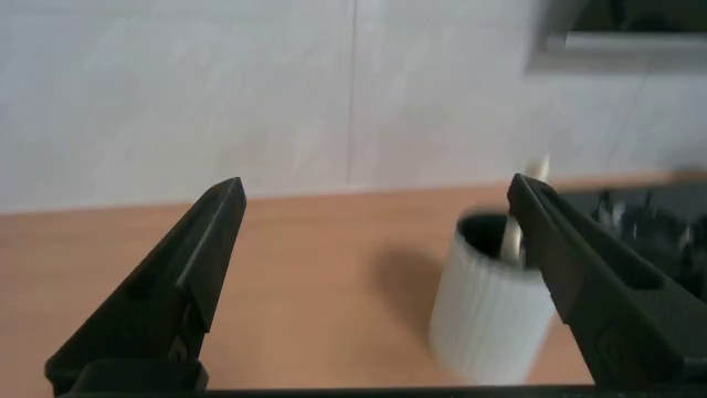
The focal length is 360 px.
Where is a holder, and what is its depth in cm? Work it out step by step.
Location: (485, 310)
Endpoints: (439, 283), (551, 316)
Size in the image = √((551 - 439)² + (316 - 283)²) = 117 px
Physical size ≈ 13.5 cm
Depth = focal length × physical size / size in the image = 360 × 13.5 / 117 = 41.5 cm
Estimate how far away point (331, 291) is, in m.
0.61
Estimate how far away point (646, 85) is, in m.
1.01
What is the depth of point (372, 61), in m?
0.80
